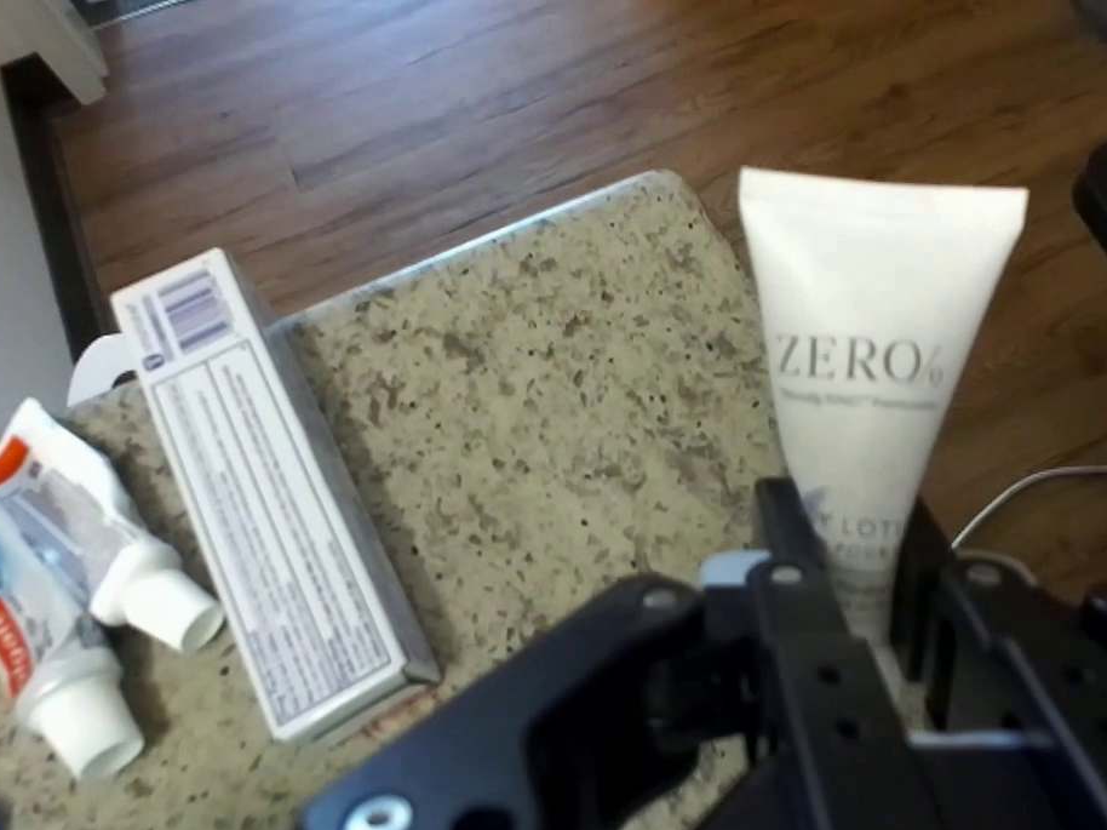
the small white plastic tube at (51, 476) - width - 2.7 cm
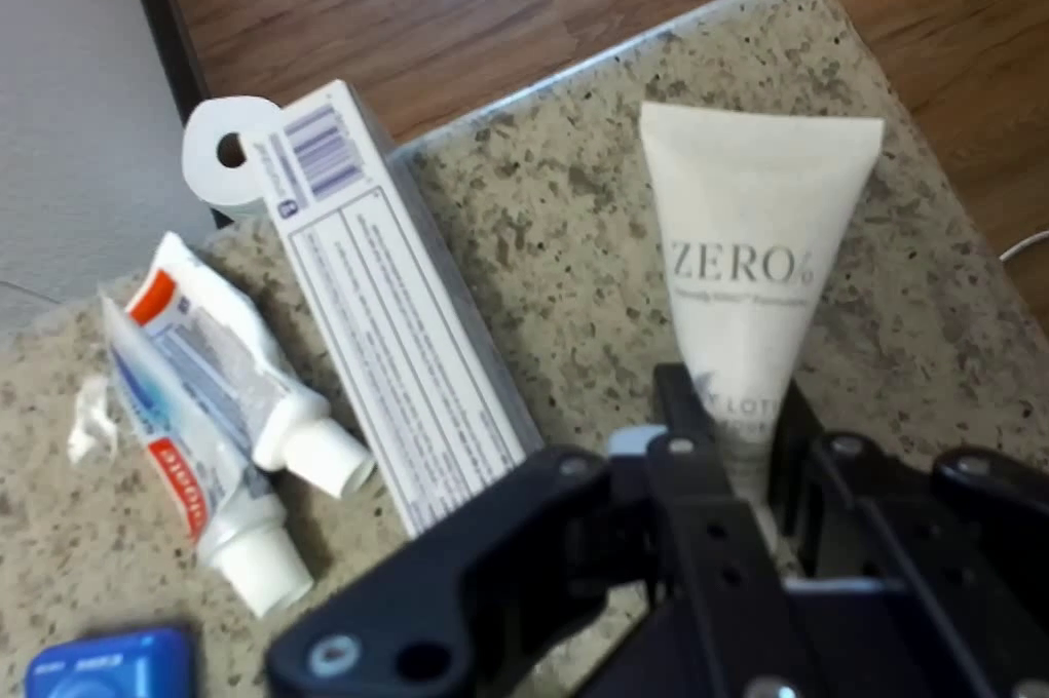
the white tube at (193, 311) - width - 2.5 cm
